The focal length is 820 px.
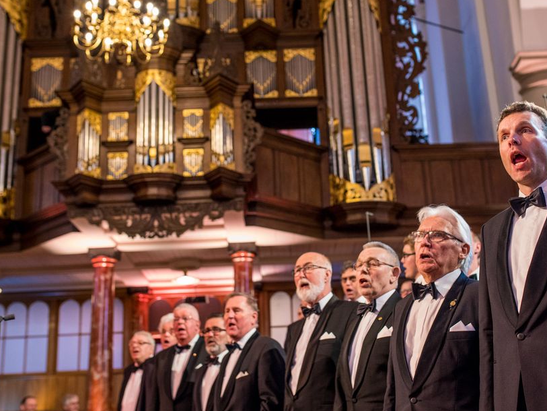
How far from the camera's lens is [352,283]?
4.84 meters

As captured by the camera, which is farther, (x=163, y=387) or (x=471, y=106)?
(x=471, y=106)

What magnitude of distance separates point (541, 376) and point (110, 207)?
264 inches

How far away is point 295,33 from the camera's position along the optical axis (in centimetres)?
1069

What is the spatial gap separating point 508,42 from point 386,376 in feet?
23.3

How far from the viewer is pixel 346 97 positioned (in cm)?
991

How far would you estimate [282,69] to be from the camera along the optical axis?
10.7 m

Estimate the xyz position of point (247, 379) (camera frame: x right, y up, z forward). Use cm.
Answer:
(-16, -104, 493)

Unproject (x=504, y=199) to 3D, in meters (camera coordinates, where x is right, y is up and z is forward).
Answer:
(2.72, 0.07, 9.59)

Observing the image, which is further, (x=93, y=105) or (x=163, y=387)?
(x=93, y=105)

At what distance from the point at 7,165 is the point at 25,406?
2.93 meters

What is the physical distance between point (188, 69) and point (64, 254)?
9.56ft

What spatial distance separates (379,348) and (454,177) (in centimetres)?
640

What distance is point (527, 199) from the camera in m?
2.55

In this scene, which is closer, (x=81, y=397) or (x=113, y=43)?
(x=113, y=43)

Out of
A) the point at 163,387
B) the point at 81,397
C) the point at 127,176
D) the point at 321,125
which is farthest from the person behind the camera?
the point at 81,397

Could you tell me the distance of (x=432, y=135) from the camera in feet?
44.1

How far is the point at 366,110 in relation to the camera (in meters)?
9.79

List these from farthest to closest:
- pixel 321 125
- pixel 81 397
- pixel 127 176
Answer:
pixel 81 397 → pixel 321 125 → pixel 127 176

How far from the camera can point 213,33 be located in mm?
9374

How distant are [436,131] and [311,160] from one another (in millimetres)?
4050

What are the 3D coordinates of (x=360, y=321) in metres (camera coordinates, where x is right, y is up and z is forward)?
(0.43, -0.56, 3.98)

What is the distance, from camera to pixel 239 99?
8652 mm
